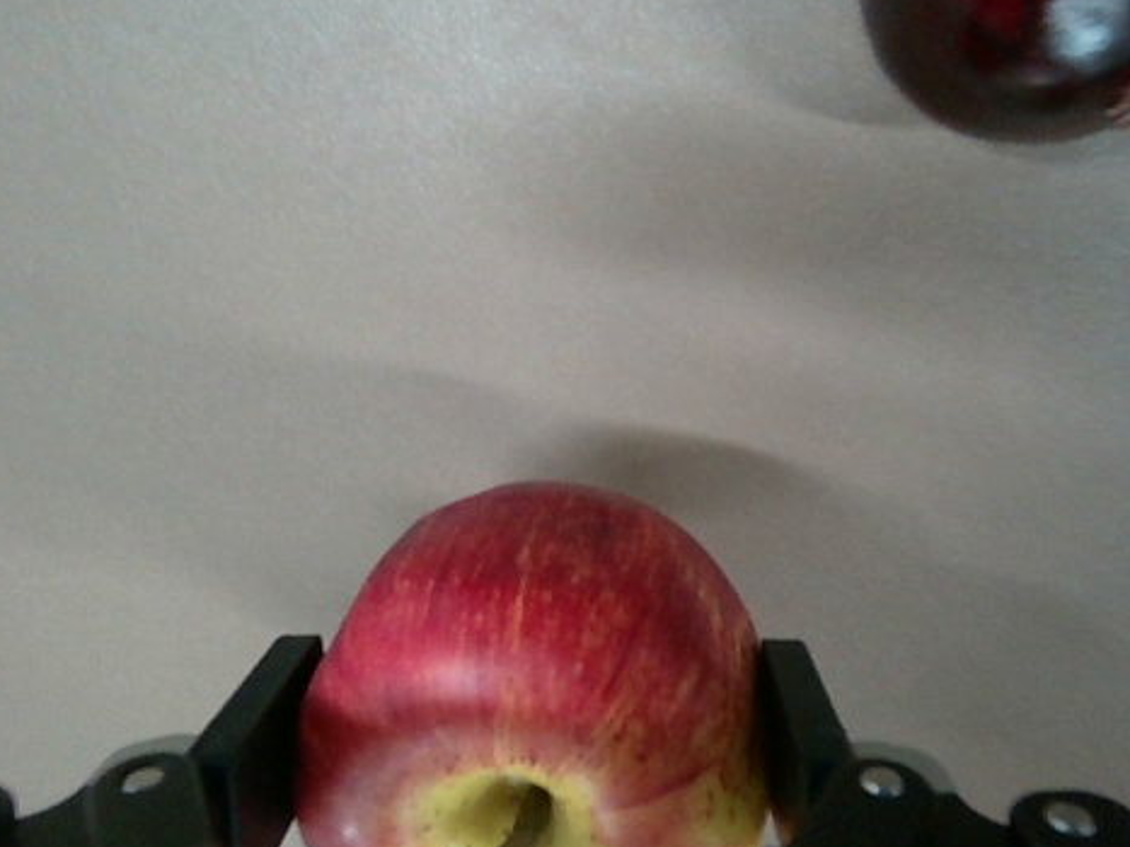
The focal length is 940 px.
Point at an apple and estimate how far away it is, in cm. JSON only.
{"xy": [533, 751], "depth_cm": 11.9}
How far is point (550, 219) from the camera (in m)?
0.193
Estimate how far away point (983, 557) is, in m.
0.195
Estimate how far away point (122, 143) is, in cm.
20.4
